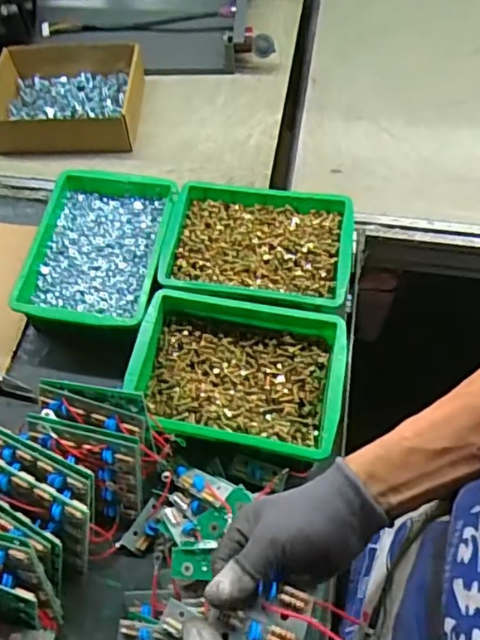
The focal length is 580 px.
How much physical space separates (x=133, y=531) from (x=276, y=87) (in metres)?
0.784

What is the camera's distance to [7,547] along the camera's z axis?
1.764 feet

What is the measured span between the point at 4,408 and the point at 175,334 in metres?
0.241

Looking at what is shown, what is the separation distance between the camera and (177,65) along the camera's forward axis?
1055 millimetres

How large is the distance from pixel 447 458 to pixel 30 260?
590 mm

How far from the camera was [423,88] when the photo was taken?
1.049m

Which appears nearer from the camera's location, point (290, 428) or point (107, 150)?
point (290, 428)

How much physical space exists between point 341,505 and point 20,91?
3.041 ft

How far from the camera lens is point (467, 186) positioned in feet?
3.027

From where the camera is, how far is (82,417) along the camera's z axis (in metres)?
0.635

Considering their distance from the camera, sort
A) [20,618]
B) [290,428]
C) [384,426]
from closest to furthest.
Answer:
[20,618]
[290,428]
[384,426]

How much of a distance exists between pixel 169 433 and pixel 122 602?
186 mm

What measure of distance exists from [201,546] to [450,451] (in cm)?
28.4

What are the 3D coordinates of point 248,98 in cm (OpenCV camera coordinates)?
(1.4, -39.0, 101.2)

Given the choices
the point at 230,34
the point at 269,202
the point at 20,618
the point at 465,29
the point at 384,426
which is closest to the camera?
the point at 20,618

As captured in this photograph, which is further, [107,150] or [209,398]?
[107,150]

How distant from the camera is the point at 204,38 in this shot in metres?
1.056

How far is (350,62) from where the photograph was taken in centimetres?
108.6

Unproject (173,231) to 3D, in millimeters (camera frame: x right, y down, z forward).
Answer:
(-92, -122, 793)

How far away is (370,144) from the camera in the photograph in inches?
38.11

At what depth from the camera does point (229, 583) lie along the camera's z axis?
1.348 feet

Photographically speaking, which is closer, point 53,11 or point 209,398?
point 209,398

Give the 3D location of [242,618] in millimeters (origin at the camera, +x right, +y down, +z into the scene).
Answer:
(1, 211, 413)
